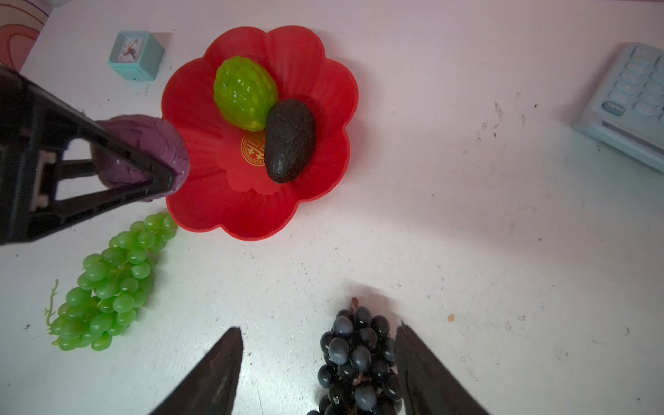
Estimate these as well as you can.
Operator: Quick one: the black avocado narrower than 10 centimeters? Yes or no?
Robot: Yes.
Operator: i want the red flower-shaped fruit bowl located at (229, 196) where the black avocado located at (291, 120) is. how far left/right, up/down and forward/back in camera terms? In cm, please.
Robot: 8.5 centimeters to the right; 7.5 centimeters up; 4.5 centimeters back.
